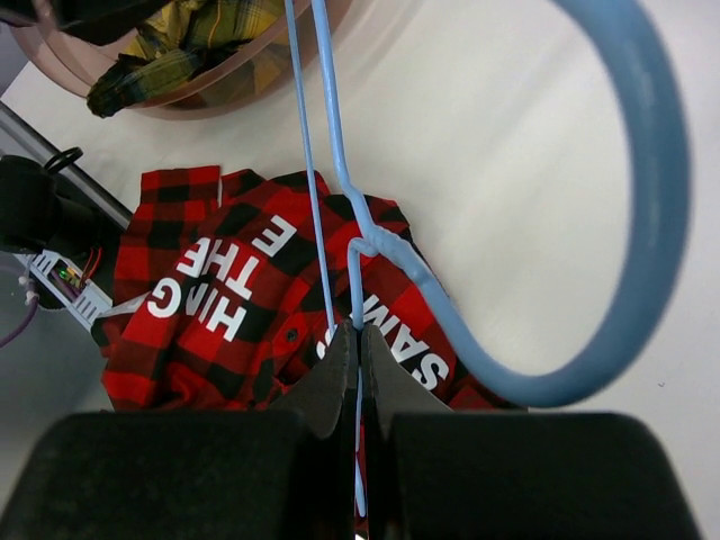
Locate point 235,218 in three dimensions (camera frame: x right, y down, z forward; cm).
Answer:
(-11.5, -5.0, 39.3)

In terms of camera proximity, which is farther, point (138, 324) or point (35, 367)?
point (35, 367)

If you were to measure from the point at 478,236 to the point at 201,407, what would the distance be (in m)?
0.33

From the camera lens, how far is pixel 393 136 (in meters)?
0.48

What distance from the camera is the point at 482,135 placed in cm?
46.1

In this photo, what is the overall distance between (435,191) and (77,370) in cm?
46.0

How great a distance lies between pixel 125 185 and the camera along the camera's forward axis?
54.3 centimetres

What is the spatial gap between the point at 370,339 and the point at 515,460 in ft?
0.32

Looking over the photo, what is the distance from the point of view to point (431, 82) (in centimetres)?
48.2

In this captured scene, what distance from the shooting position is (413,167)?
0.47 meters

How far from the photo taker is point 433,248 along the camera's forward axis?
45.1 cm

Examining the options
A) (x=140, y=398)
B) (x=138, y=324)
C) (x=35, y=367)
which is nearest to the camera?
(x=138, y=324)

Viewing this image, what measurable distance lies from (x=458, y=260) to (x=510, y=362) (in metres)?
0.11

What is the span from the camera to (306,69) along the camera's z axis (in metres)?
0.52

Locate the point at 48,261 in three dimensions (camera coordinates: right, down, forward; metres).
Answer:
(-0.396, -0.017, 0.547)

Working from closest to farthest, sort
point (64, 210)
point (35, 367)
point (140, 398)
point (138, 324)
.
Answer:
1. point (138, 324)
2. point (140, 398)
3. point (64, 210)
4. point (35, 367)

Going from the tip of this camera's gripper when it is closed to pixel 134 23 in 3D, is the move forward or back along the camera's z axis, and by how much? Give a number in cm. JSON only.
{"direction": "forward", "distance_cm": 2.0}

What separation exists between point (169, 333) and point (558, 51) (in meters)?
0.48

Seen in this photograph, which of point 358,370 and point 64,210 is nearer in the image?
point 358,370

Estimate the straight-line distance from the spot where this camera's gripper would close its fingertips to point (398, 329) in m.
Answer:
0.26

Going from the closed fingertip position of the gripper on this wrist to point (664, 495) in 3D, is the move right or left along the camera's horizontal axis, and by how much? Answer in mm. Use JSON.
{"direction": "right", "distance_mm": 23}

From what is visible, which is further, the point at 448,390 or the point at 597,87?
the point at 597,87

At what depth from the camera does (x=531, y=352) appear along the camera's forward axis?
1.362 ft

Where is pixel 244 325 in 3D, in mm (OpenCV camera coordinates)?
(-110, 46, 403)

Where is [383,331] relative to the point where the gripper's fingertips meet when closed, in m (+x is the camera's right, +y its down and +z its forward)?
(0.018, 0.031, 0.249)

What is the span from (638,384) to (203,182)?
498 mm

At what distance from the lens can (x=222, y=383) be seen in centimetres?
43.5
